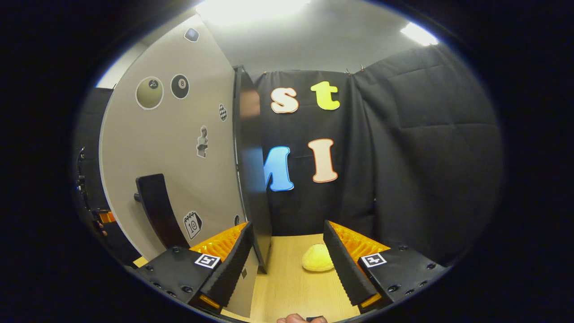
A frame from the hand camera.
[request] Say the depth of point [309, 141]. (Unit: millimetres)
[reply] 861
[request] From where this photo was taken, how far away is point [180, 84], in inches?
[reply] 5.3
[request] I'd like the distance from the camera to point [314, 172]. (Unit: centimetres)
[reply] 86.6
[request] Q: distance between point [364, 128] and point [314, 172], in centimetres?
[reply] 47.9
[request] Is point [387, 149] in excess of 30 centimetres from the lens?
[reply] Yes
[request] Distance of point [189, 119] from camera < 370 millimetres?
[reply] Yes
